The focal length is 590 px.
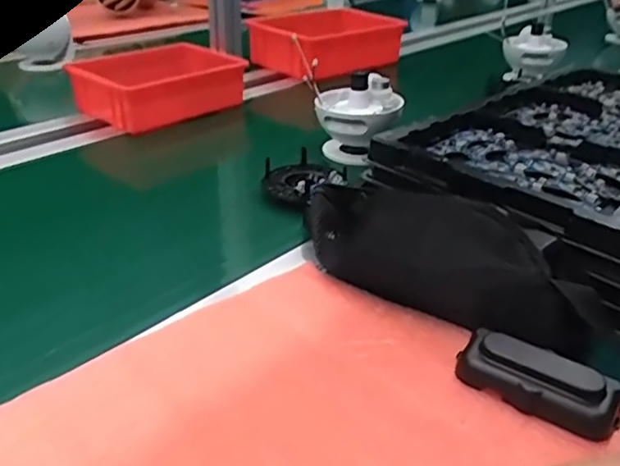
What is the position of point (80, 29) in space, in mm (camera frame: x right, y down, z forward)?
(-598, -529, 1546)

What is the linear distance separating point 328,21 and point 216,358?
3.865 ft

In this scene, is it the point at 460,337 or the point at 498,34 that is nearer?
the point at 460,337

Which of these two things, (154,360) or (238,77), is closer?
(154,360)

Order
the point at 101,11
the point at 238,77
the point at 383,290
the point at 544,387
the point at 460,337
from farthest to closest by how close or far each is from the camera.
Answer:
the point at 101,11
the point at 238,77
the point at 383,290
the point at 460,337
the point at 544,387

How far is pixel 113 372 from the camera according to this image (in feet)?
1.378

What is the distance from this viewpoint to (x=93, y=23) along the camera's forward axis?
60.54 inches

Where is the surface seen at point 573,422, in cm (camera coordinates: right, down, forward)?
(17.3, 12.5, 39.0)

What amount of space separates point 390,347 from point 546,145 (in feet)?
1.183

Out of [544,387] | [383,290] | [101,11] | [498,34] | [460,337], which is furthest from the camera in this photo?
[101,11]

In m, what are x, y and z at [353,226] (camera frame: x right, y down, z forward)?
(0.041, -0.007, 0.567)

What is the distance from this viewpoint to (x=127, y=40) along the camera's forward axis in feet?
5.107

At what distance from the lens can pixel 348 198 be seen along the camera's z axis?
56.7cm

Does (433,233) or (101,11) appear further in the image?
(101,11)

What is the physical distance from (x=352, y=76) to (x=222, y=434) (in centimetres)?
53.9

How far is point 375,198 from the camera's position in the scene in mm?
546

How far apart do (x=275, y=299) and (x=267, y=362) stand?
0.270 feet

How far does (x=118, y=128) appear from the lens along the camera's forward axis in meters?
0.870

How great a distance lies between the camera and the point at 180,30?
1525 mm

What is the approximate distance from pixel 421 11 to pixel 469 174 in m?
1.727

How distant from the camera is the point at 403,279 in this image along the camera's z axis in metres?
0.502

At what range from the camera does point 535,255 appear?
0.458 meters

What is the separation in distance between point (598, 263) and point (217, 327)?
31.8cm
